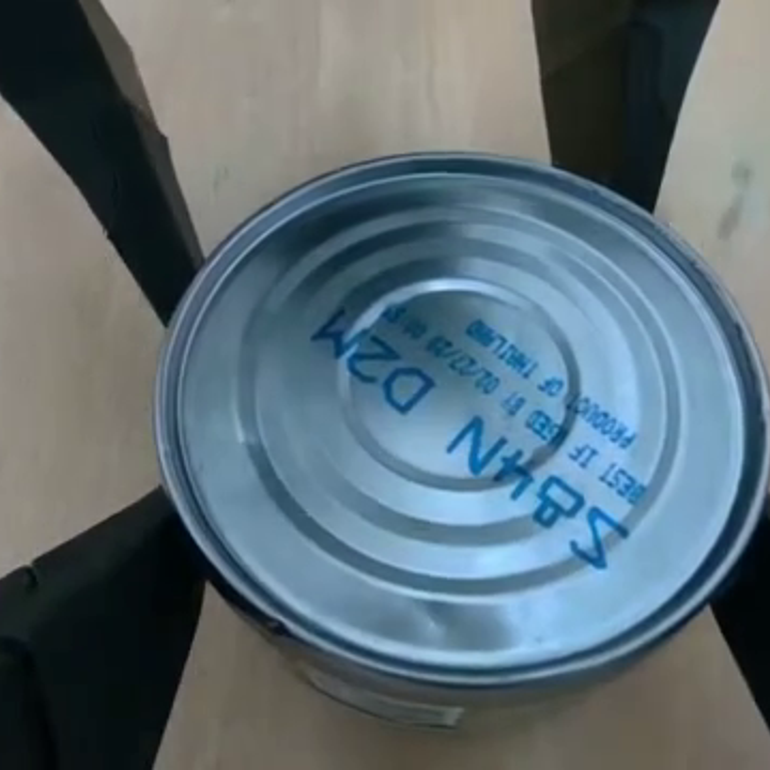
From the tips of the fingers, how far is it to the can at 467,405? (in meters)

0.030 m

